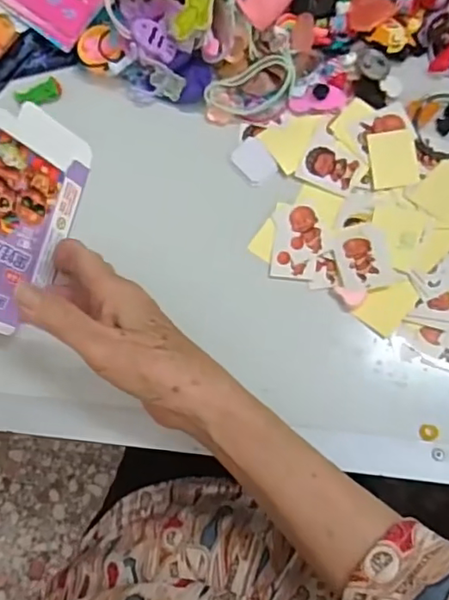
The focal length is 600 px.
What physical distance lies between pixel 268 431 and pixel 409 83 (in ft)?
0.907

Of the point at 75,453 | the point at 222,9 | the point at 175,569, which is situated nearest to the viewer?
the point at 175,569

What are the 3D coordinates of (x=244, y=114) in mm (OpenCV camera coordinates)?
(14, -132, 439)

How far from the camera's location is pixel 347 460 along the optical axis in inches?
15.10

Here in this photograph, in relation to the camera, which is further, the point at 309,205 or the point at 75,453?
the point at 75,453

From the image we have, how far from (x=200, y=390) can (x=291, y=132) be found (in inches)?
8.45

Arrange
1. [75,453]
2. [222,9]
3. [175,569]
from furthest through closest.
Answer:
[75,453]
[222,9]
[175,569]

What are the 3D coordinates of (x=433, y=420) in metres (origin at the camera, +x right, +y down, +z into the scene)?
(0.134, 0.078, 0.385)

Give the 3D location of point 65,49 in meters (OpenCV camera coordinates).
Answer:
(-0.117, -0.183, 0.447)

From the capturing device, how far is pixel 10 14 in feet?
1.465

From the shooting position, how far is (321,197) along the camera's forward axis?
0.422 meters

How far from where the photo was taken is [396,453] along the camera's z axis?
1.247 ft

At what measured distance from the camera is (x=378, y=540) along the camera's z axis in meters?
0.290

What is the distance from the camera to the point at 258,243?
0.418m

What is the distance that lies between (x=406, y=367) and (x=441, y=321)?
0.122 ft

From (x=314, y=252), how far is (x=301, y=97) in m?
0.114

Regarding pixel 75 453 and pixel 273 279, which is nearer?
pixel 273 279

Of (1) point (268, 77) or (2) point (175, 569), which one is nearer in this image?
(2) point (175, 569)

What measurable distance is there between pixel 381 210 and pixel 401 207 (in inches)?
0.51

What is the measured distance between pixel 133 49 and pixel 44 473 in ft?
2.581

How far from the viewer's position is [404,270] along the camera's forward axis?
40.1cm

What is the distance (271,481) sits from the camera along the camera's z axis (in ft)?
1.010

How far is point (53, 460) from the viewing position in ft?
3.322
